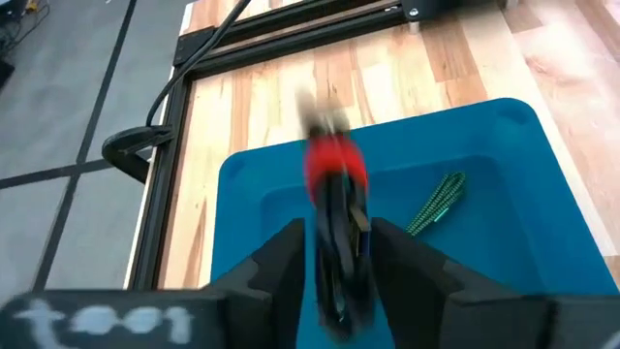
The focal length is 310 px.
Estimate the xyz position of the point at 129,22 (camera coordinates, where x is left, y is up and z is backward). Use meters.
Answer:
(1.334, 1.128, -2.266)

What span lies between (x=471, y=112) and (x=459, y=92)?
92 millimetres

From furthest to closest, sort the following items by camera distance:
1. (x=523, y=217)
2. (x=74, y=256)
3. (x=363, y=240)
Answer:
(x=74, y=256), (x=523, y=217), (x=363, y=240)

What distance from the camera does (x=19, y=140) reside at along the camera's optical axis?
2.02 meters

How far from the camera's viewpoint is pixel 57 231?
5.147 feet

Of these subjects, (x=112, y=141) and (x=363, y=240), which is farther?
(x=112, y=141)

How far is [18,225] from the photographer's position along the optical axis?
1677 mm

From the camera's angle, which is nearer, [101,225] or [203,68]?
[203,68]

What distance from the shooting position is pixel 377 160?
29.4 cm

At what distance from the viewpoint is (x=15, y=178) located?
6.075ft

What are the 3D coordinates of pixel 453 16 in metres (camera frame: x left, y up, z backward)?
(-0.166, 0.188, -0.364)

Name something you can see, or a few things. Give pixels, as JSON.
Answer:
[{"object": "green cord", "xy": [437, 202]}]

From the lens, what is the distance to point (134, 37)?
2157 millimetres

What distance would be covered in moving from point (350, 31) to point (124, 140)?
30.6 centimetres

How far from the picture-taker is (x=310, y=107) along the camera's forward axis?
1.209 feet

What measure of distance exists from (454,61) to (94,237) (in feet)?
5.61

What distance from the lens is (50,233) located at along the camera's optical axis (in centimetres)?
158.2

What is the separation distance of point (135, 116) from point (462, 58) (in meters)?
1.87
